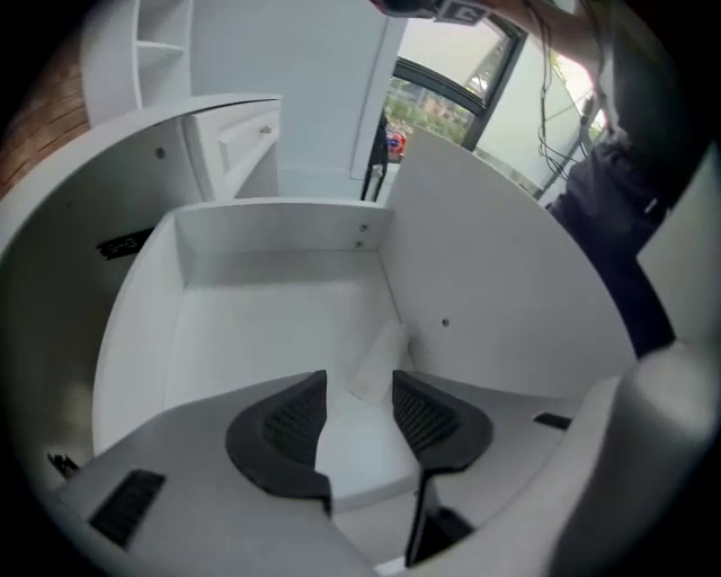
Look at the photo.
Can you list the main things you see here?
I see an open white drawer, black gripper fingers, white cabinetry, a window, and part of a person with some cables.
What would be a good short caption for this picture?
Gripper reaching over an open drawer
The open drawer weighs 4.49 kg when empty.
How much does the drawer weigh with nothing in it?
The empty drawer weighs 4.49 kg.
Which sits in front relative to the camera, point <216, 313> or point <515, 268>?
The nearer one is point <515, 268>.
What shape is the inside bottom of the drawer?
It is roughly rectangular, though the wide-angle lens makes it look curved.
hey which is further back, the open white drawer at pixel <247, 327> or point <355, 142>
Farther: point <355, 142>
